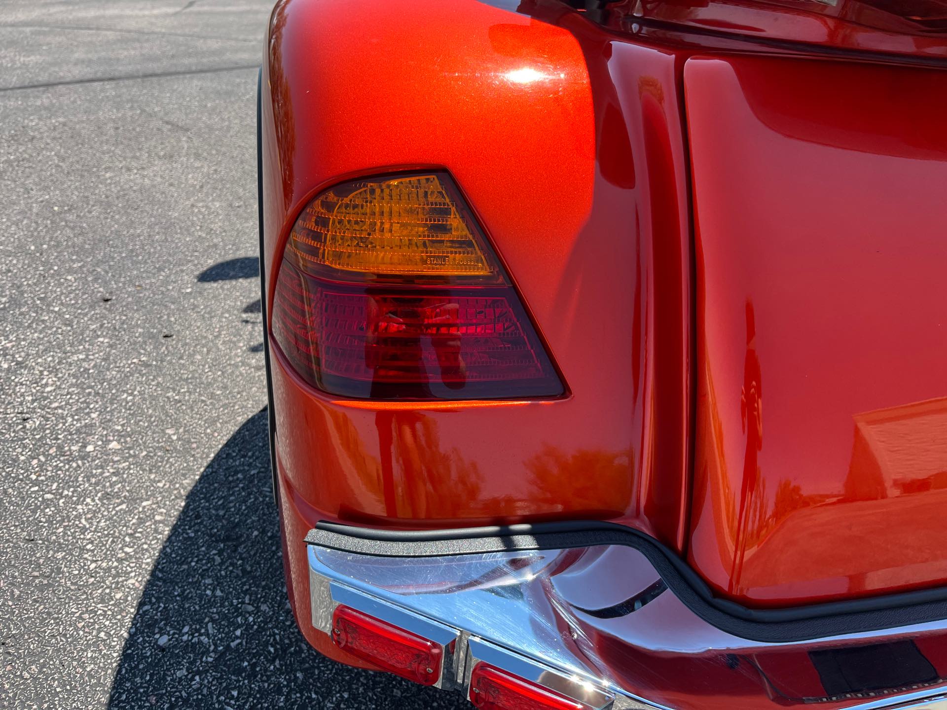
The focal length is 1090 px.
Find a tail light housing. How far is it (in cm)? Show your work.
Location: (403, 299)
Endpoints: (290, 234), (563, 387)
Apparent span = √((563 - 290)² + (387 - 234)²) = 313 px
True span ≈ 25.0 cm
Distance = focal length · true span / apparent span = 1090 · 25.0 / 313 = 87.1 cm
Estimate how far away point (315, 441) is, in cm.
90.6
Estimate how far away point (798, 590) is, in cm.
86.7
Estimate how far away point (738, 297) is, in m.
0.828
